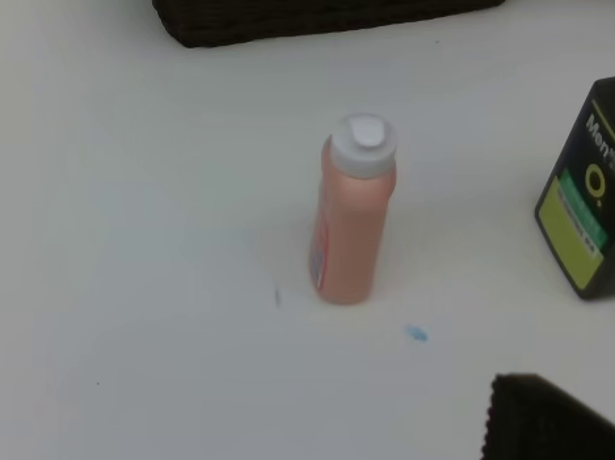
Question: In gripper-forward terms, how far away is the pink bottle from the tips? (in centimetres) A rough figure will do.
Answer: 22 cm.

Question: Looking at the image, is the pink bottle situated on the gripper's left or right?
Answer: Right.

